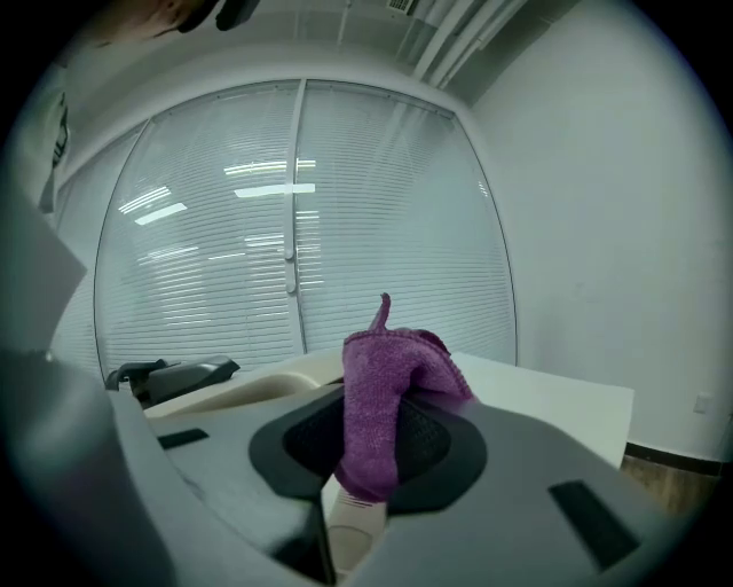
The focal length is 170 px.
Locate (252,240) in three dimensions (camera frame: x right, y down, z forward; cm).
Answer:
(-39.7, -19.0, 51.5)

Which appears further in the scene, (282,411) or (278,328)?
(278,328)

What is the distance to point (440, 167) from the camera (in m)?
0.792

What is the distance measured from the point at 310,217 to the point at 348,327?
420 millimetres

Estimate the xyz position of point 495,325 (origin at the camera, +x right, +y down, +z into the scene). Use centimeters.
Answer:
(67.2, 15.6, 79.2)

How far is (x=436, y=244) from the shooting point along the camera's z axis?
0.722 meters

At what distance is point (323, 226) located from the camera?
59.3 cm

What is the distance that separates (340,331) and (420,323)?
31.4cm

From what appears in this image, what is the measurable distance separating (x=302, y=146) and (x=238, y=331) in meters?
0.793

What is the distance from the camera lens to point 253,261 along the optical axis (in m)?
0.512

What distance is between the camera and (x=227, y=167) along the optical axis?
49.6 centimetres

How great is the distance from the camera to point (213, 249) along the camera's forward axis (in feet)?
1.559

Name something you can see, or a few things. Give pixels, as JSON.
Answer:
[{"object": "purple cloth", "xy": [384, 385]}]

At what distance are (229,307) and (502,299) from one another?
1249 millimetres

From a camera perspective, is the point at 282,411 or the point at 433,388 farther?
the point at 433,388

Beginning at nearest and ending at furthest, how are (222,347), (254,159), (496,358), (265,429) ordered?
(265,429)
(222,347)
(254,159)
(496,358)

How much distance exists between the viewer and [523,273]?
776 millimetres

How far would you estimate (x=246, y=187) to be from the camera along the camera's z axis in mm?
517
